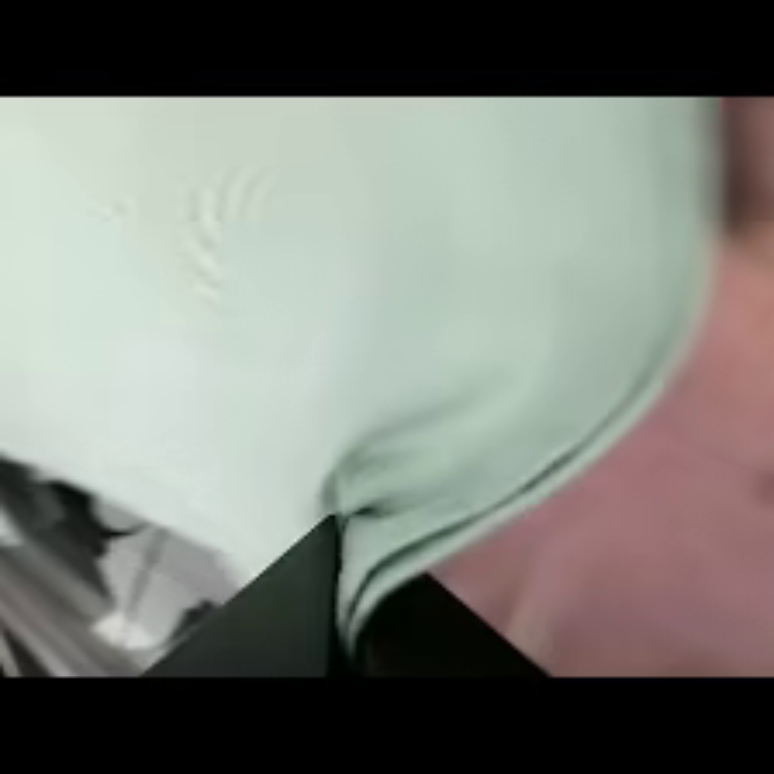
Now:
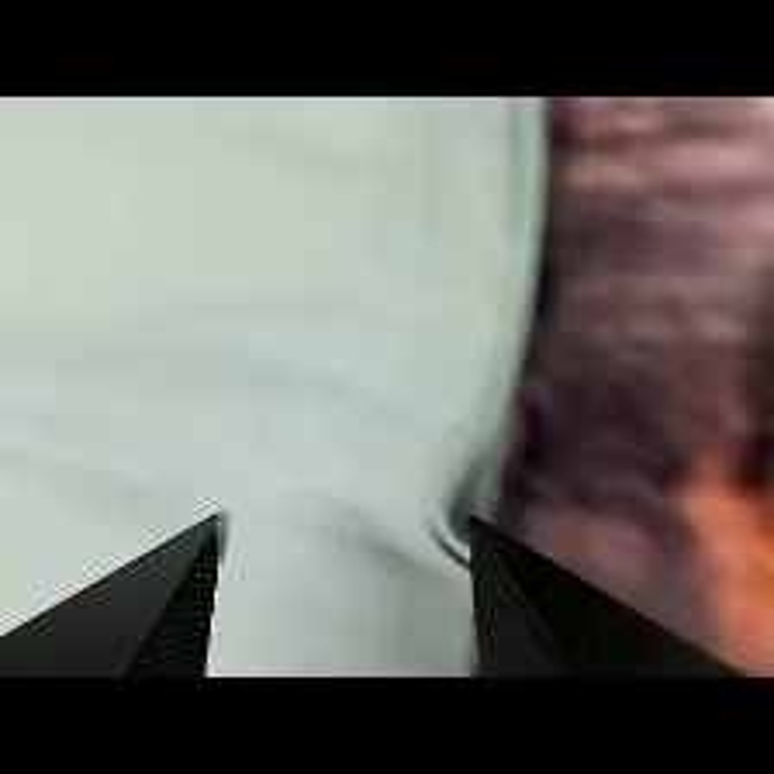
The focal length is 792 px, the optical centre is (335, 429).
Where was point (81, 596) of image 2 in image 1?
on the gripper
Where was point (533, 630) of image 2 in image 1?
on the gripper
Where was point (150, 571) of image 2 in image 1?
on the gripper
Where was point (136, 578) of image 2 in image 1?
on the gripper
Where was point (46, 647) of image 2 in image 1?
on the gripper
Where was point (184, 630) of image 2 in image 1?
on the gripper
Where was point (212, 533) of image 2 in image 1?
on the gripper
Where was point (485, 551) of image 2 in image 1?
on the gripper
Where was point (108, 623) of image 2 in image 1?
on the gripper
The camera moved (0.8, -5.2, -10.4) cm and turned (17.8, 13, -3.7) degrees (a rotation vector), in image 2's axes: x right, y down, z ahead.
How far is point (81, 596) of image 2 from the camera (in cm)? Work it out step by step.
Same point in image 1: it moves with the camera, so can't triangulate
Depth: about 14.7 cm
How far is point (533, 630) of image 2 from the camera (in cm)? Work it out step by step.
Same point in image 1: it moves with the camera, so can't triangulate
Depth: about 14.9 cm
